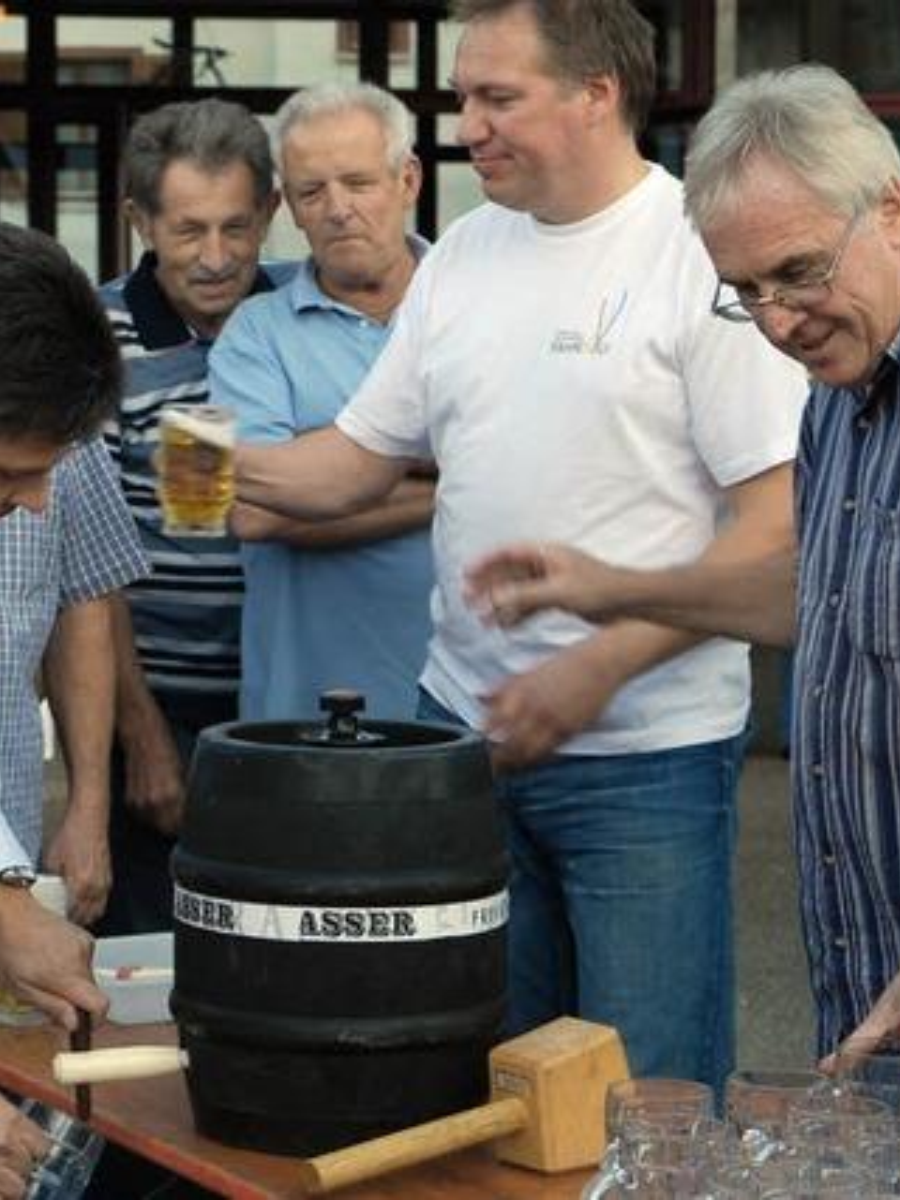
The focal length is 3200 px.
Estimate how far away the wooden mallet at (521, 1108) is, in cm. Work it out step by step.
Opposite edges: (306, 1163), (607, 1137)
Physical size ≈ 32.1 cm
Size in the image = √((607 - 306)² + (1163 - 1137)²) = 302 px
Distance = focal length × physical size / size in the image = 3200 × 32.1 / 302 = 340.1 cm
